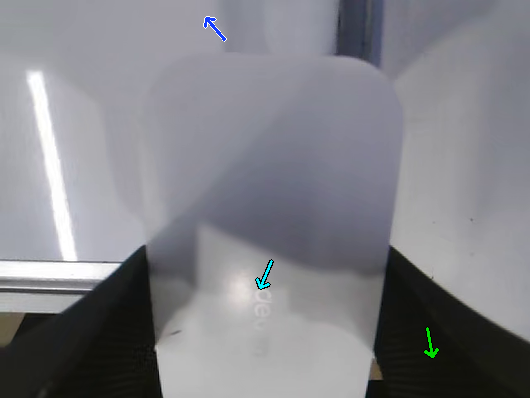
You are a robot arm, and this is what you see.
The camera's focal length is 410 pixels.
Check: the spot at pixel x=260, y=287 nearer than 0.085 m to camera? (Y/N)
N
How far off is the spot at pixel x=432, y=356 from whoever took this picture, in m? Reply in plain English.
The depth is 0.077 m.
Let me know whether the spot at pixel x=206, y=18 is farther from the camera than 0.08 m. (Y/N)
Y
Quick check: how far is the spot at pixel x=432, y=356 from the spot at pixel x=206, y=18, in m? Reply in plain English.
Estimated: 0.156 m.
